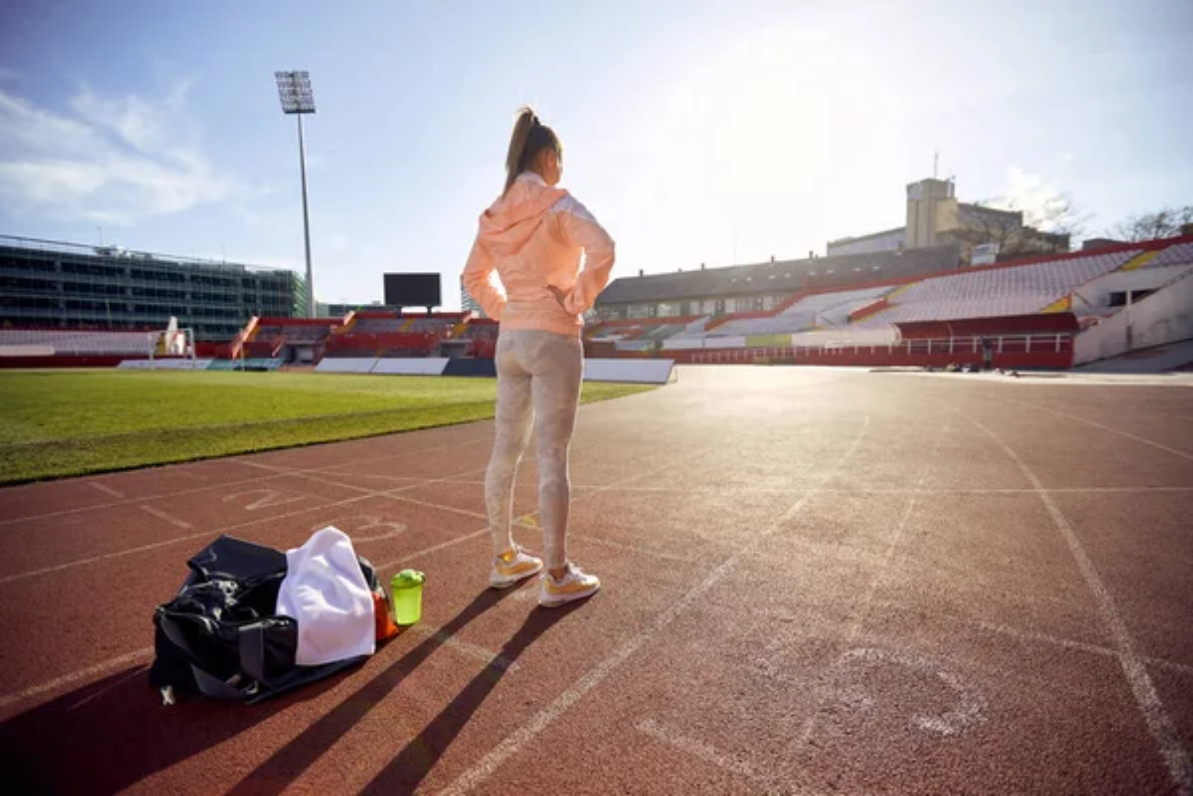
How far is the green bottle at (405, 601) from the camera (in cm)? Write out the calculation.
Edges: (409, 568), (403, 627)
Actual span ~ 32.0 cm
Span in the image = sqrt((409 - 403)**2 + (627 - 568)**2) = 59 px
Focal length ~ 530 px
Distance from the camera = focal length * actual span / span in the image = 530 * 32.0 / 59 = 287.5 cm
